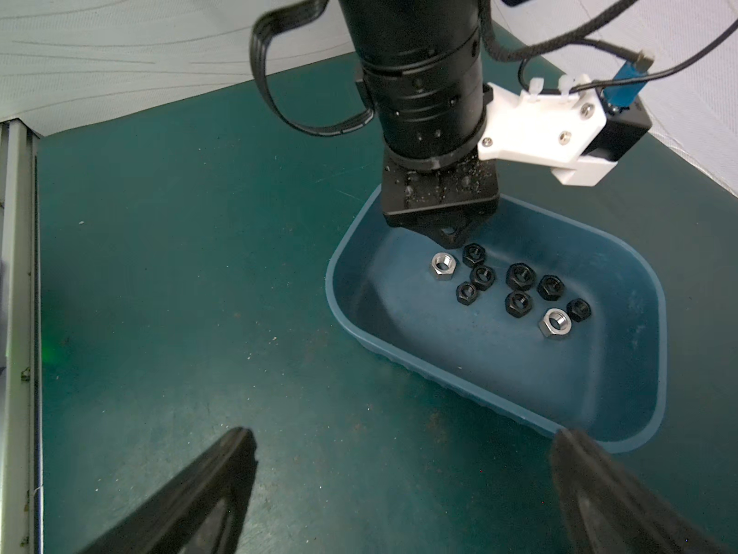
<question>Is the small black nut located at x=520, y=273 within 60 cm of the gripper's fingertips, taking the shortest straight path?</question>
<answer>yes</answer>
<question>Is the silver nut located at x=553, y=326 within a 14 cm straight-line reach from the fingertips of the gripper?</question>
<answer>no</answer>
